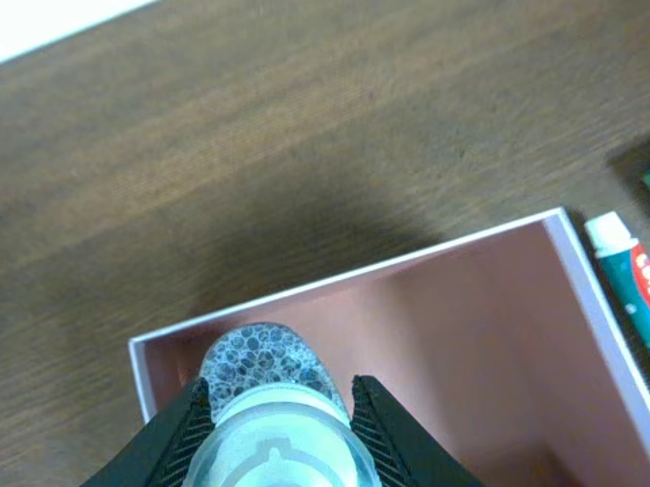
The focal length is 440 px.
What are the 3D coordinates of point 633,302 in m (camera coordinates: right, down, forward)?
(0.182, 0.035, 0.275)

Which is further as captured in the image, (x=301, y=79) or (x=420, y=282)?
(x=301, y=79)

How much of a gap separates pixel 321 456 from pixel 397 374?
0.20 metres

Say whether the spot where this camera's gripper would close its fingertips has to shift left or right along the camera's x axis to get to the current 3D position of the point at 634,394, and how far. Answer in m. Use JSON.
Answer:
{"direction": "right", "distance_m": 0.134}

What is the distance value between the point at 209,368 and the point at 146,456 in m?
0.04

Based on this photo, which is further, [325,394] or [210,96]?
[210,96]

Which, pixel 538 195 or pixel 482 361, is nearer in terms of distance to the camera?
pixel 482 361

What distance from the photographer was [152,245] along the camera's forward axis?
10.69 inches

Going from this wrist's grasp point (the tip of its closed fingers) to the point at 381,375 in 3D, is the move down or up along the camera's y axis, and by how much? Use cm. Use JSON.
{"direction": "down", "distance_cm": 4.5}

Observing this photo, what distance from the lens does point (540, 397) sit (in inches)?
10.64

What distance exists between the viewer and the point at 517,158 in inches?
11.99

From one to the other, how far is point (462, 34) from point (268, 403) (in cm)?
32.0

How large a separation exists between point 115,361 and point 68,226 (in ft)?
0.30

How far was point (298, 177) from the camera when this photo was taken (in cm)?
28.9

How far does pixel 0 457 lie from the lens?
0.24 meters

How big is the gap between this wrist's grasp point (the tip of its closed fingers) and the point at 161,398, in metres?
0.11

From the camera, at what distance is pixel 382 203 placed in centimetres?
29.0

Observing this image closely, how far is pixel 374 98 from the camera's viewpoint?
306 millimetres

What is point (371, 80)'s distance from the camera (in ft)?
1.01

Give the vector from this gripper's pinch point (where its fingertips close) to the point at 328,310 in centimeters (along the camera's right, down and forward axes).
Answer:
(1.1, 0.7, 17.6)

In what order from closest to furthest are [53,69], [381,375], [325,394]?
1. [325,394]
2. [381,375]
3. [53,69]

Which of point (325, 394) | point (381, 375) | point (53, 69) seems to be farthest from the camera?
point (53, 69)

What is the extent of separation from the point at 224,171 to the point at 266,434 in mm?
233

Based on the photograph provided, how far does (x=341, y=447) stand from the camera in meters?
0.08

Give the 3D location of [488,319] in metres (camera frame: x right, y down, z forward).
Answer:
(0.099, 0.047, 0.278)

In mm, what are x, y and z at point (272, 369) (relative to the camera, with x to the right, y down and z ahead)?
(-11, 27, 91)

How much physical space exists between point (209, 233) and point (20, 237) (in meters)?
0.12
